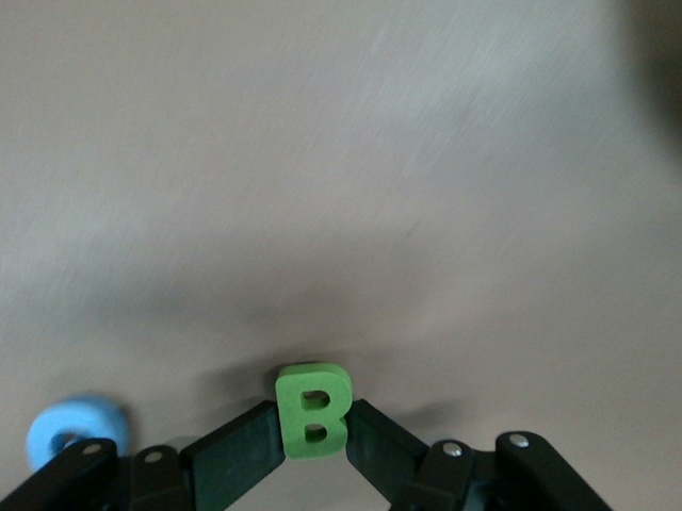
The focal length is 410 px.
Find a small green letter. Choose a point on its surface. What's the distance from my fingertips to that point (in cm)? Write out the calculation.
Where the fingertips would meet: pixel (316, 407), depth ~ 16.4 cm
Small green letter: pixel (313, 391), depth ~ 14.6 cm
Forward = object depth - fingertip depth = 14.6 - 16.4 = -1.8 cm
Right of the fingertips ~ 0.0 cm
Down from the fingertips ~ -1.2 cm
Total distance = sqrt(forward**2 + right**2 + down**2) = sqrt((-1.8)**2 + 0.0**2 + (-1.2)**2) = 2.2 cm
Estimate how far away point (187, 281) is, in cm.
14.5
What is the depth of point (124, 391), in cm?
15.1
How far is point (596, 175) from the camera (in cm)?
14.2
